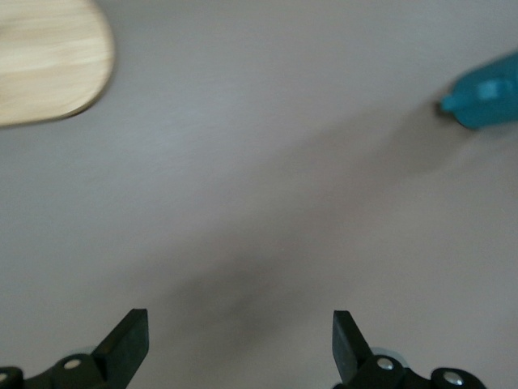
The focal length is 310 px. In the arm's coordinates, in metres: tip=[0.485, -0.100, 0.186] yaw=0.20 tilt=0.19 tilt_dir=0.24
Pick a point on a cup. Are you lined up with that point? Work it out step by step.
Cup: pixel (486, 101)
Where the gripper would land: (220, 240)
Error right in the image ≈ 0.289 m
Error up in the image ≈ 0.147 m
Image right, in the arm's axes = (cos(yaw), sin(yaw)) = (cos(0.20), sin(0.20)) = (0.980, 0.199)
Image up, in the arm's axes = (-sin(yaw), cos(yaw)) = (-0.199, 0.980)
Move = error right × image right + error up × image up = 0.289 × (0.980, 0.199) + 0.147 × (-0.199, 0.980) = (0.254, 0.202) m
New position = tip + move = (0.485, -0.100) + (0.254, 0.202) = (0.739, 0.102) m
Length of the move = √(0.254² + 0.202²) = 0.325 m
Lined up (within 0.02 m)? 0.325 ≥ 0.02, so no
